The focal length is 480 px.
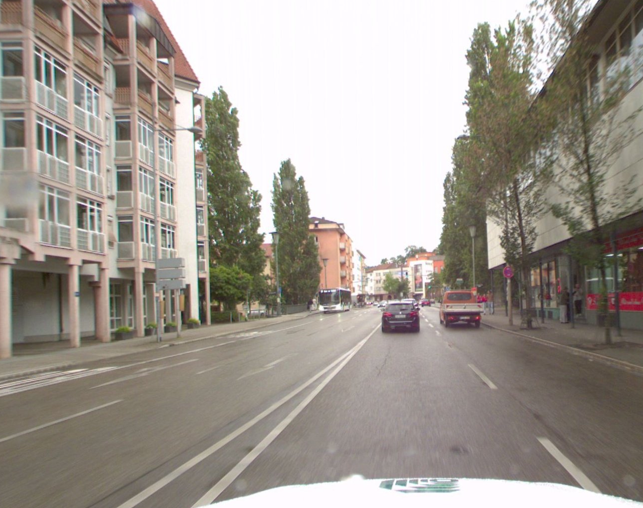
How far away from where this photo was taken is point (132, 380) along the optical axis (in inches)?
486

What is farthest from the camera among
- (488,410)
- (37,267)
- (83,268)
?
(83,268)

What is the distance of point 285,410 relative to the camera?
6833 millimetres

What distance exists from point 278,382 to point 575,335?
11.3 m

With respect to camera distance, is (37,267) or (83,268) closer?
(37,267)

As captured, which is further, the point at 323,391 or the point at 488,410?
the point at 323,391

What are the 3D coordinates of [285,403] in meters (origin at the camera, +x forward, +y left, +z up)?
(7.51, 0.49, -2.28)

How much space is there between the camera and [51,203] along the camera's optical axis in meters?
24.0

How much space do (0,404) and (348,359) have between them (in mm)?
7097

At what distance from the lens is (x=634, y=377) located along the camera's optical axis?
7821 millimetres

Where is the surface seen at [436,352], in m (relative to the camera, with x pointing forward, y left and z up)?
(13.41, -3.37, -2.80)

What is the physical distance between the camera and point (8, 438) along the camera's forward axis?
23.1 ft

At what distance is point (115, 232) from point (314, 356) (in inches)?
743

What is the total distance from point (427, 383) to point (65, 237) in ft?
65.1

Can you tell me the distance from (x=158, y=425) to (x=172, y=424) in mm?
389

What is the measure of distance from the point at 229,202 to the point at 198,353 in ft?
126

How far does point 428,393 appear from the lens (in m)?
7.66

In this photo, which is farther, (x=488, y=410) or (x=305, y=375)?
(x=305, y=375)

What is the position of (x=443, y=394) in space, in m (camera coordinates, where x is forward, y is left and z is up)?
(7.47, -2.00, -2.25)

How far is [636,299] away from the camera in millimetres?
15803

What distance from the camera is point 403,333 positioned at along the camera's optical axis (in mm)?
21455

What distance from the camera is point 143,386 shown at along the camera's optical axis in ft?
35.8

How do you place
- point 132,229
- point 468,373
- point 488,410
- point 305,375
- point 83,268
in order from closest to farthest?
point 488,410 → point 468,373 → point 305,375 → point 83,268 → point 132,229
